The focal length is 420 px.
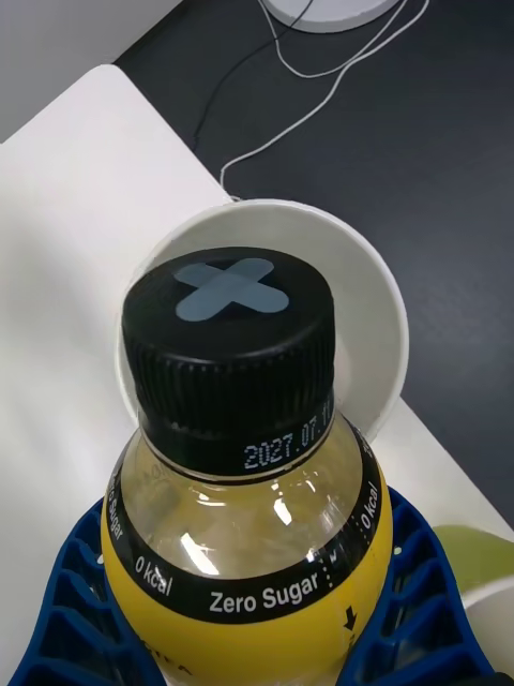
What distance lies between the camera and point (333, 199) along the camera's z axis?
1341 mm

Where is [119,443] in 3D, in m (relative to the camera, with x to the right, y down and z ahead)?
(-0.172, 0.124, 0.541)

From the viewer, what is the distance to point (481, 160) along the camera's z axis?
1.275 m

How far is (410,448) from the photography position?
475mm

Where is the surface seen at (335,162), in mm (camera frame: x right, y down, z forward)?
(269, -599, 1363)

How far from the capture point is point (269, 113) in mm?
1445

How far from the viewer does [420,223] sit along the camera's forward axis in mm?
1274

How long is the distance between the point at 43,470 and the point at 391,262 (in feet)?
3.554

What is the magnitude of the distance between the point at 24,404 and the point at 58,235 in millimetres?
250

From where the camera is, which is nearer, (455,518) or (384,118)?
(455,518)

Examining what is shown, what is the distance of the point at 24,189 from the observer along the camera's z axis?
0.647 meters

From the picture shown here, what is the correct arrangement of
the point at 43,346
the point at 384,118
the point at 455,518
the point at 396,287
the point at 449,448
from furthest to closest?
1. the point at 384,118
2. the point at 449,448
3. the point at 43,346
4. the point at 455,518
5. the point at 396,287

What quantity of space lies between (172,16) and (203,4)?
128 millimetres

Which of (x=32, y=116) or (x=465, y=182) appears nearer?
(x=465, y=182)

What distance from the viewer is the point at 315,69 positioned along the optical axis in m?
1.443

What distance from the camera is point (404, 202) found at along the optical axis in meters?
1.297

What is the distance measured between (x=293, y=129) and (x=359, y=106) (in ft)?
0.737

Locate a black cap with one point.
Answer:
(227, 343)
